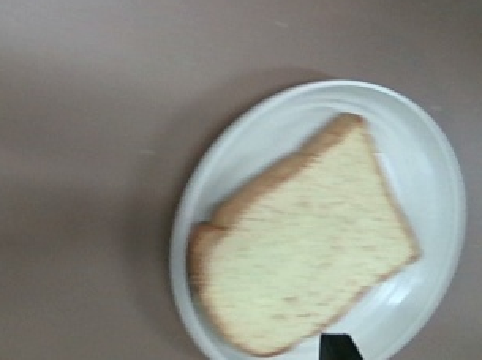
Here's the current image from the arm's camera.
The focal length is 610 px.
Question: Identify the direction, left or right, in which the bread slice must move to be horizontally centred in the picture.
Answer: left

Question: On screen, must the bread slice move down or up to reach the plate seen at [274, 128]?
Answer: up

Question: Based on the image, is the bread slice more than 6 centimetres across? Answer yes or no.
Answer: yes

